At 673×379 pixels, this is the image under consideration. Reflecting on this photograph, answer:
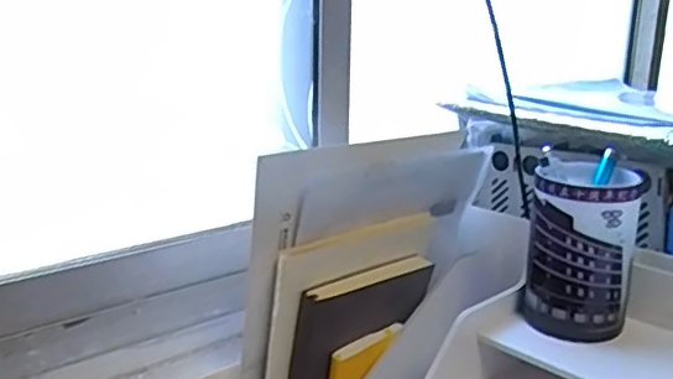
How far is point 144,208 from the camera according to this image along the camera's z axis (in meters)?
0.926

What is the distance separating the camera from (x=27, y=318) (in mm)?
563

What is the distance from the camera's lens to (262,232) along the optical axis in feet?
1.796

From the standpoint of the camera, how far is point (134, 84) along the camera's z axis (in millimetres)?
786

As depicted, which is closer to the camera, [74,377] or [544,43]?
[74,377]

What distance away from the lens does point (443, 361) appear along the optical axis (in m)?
0.526

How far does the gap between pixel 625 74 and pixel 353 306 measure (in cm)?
83.5

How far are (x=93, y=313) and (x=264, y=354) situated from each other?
0.502ft

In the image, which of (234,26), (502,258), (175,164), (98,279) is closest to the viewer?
(98,279)

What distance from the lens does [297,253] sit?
55.5 cm

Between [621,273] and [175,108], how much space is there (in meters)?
0.524

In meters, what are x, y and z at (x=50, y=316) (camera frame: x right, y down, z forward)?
(-0.237, 0.105, 0.574)

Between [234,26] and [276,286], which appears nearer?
[276,286]

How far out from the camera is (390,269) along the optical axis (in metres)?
0.617

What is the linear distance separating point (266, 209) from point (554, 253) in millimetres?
223

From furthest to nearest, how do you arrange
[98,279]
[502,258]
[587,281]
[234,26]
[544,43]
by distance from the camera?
[544,43], [234,26], [502,258], [98,279], [587,281]

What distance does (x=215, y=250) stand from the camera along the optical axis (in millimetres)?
671

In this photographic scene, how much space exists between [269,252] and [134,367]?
187 millimetres

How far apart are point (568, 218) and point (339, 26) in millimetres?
324

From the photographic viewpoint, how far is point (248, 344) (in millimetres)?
583

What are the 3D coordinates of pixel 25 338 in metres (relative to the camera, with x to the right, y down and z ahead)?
(-0.253, 0.121, 0.565)

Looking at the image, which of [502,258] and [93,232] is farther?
[93,232]

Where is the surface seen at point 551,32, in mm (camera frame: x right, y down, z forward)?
(334, -244, 1081)
